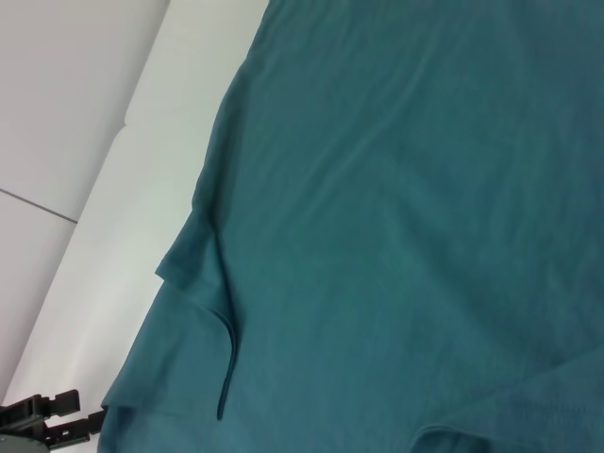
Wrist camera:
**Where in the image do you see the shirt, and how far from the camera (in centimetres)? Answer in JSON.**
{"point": [396, 189], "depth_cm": 39.8}

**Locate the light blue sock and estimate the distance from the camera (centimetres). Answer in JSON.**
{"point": null, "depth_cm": null}

